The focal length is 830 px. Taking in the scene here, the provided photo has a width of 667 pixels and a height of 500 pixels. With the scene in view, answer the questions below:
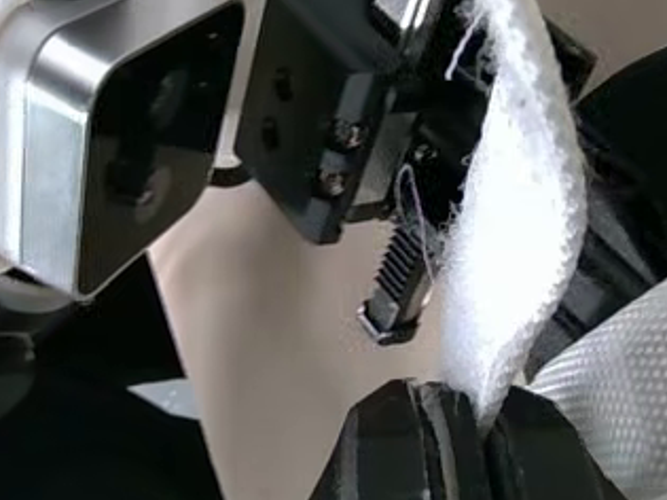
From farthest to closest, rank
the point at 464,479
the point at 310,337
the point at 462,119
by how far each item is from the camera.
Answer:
1. the point at 310,337
2. the point at 462,119
3. the point at 464,479

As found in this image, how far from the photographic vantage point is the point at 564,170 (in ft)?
0.263

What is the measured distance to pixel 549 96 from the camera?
84 mm

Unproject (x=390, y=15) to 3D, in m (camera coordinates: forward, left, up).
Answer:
(0.134, -0.009, 0.036)

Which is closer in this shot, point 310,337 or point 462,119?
point 462,119

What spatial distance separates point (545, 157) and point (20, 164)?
0.243 feet

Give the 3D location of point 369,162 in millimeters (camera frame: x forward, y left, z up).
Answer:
(143, -6, 15)

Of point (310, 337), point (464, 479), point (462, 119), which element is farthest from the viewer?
point (310, 337)

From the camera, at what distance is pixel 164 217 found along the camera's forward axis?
0.466 feet

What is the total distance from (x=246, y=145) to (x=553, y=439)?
99mm

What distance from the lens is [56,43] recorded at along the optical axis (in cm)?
11.2

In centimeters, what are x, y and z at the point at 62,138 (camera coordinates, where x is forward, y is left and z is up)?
(11.4, 3.6, 1.4)

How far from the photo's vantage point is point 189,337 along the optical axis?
33.0 cm

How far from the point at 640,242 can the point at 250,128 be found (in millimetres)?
73

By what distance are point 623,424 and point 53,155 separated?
8.3 centimetres

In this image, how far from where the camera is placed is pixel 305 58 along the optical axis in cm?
13.9

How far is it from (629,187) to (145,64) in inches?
2.88

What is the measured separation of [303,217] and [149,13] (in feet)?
0.151

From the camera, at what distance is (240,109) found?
157 mm

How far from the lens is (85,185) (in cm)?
11.8

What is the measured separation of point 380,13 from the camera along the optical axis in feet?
0.447
